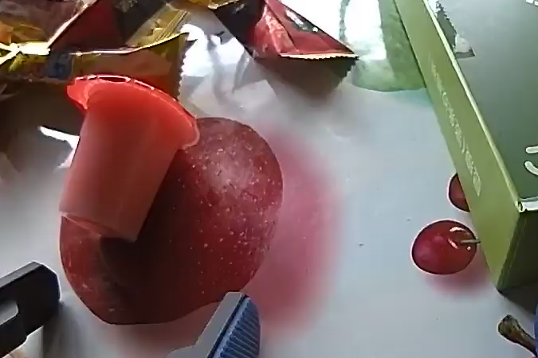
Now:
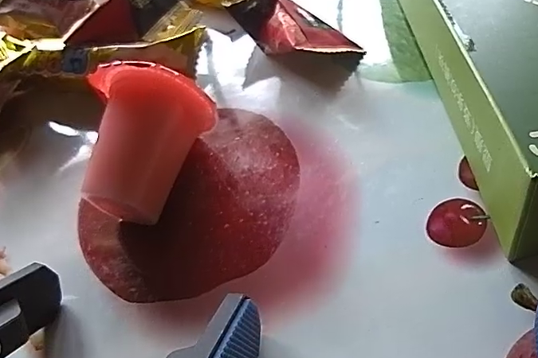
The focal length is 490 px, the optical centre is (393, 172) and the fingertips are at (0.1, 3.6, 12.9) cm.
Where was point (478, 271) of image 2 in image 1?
[465, 300]
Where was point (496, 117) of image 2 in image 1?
[486, 139]
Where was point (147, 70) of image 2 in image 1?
[123, 84]
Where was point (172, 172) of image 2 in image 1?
[152, 187]
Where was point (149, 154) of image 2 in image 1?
[127, 171]
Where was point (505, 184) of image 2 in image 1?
[495, 210]
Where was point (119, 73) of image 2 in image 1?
[95, 86]
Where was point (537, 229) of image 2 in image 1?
[527, 259]
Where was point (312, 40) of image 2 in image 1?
[300, 45]
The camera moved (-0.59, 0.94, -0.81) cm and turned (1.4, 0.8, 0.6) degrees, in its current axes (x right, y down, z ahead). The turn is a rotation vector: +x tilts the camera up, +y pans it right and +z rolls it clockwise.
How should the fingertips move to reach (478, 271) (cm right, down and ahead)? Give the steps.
Same point in image 1: (465, 300)
Lens distortion: small
Without the rotation = (465, 300) rotated by (-1.4, -0.8, -0.6) degrees = (460, 312)
Disparity in y = 312 - 271 = 41 px
Pixels from centre = 312 - 172 = 140 px
Depth = (focal length * move down - pixels from centre * move ahead) / disparity = (490 * 0.94 - 140 * (-0.81)) / 41 = (460.6 - (-113.4)) / 41 = 574 / 41 = 14.0 cm
Right of the camera = (x - centre x) * depth / focal length = (478 - 393) * 14.0 / 490 = 2.4 cm
Down from the camera = (y - centre y) * depth / focal length = (271 - 172) * 14.0 / 490 = 2.8 cm
From the fingertips = (right, down, depth) - fingertips = (2.4, 2.8, 14.0) - (0.1, 3.6, 12.9) = (2.3, -0.8, 1.1) cm
If I closed now, would that point be between the fingertips? maybe
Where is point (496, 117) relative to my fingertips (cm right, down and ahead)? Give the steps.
Same point in image 1: (486, 139)
Lens distortion: small
Without the rotation = (486, 139) rotated by (-1.4, -0.8, -0.6) degrees = (479, 150)
Disparity in y = 150 - 117 = 33 px
Pixels from centre = 150 - 172 = -22 px
Depth = (focal length * move down - pixels from centre * move ahead) / disparity = (490 * 0.94 - (-22) * (-0.81)) / 33 = (460.6 - 17.82) / 33 = 442.78 / 33 = 13.4 cm
Right of the camera = (x - centre x) * depth / focal length = (496 - 393) * 13.4 / 490 = 2.8 cm
Down from the camera = (y - centre y) * depth / focal length = (117 - 172) * 13.4 / 490 = -1.5 cm
From the fingertips = (right, down, depth) - fingertips = (2.8, -1.5, 13.4) - (0.1, 3.6, 12.9) = (2.7, -5.1, 0.5) cm
If I closed now, would that point be between the fingertips? no
